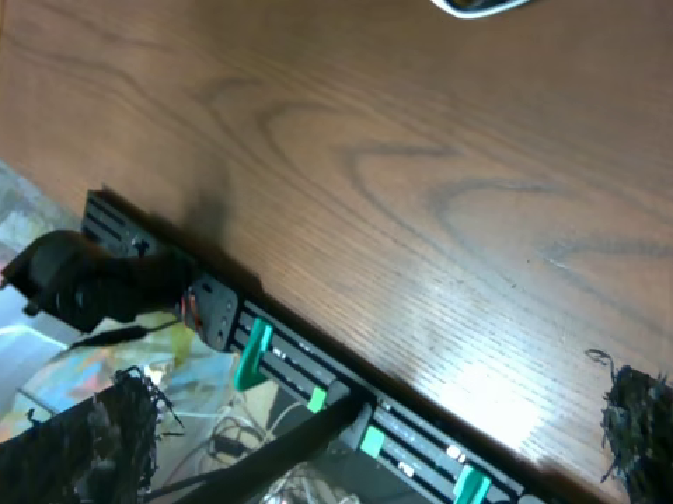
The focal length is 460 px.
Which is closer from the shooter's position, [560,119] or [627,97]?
[627,97]

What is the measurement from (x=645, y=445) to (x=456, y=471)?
0.310 metres

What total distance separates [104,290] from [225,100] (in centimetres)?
22.9

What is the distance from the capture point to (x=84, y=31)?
63.3 cm

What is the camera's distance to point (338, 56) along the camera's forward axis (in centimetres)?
41.3

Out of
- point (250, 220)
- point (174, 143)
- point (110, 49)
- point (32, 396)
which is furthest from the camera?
point (110, 49)

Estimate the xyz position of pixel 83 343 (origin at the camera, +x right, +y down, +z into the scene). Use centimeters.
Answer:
(-21.9, 8.0, 41.2)

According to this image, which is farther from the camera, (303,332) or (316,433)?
(303,332)

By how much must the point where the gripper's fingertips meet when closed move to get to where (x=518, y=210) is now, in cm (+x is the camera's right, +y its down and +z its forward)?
(13.0, -6.6, 23.9)

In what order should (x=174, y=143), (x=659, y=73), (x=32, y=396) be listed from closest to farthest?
(x=659, y=73)
(x=32, y=396)
(x=174, y=143)

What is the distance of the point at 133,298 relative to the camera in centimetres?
44.9

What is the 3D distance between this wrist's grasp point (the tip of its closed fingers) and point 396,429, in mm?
312

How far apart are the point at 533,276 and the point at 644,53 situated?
0.545ft

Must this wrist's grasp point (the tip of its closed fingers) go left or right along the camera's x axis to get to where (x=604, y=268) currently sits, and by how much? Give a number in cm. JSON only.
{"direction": "right", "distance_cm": 18.1}

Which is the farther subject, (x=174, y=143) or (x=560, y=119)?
(x=174, y=143)

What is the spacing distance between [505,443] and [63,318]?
0.373 metres

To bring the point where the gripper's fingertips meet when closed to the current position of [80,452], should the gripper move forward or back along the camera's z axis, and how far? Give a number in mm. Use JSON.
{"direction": "back", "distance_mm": 17}

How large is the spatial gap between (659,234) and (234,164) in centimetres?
39.2

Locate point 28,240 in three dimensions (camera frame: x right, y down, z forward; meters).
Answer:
(-0.617, -0.024, 0.957)

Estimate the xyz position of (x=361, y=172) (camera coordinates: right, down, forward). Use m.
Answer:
(0.023, -0.071, 0.408)

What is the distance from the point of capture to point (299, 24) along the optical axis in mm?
435

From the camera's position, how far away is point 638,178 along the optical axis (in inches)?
11.35

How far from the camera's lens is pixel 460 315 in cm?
36.4

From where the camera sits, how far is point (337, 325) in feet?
1.419

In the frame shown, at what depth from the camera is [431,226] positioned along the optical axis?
1.225 feet

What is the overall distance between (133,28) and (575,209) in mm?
551

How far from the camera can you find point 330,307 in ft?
1.428
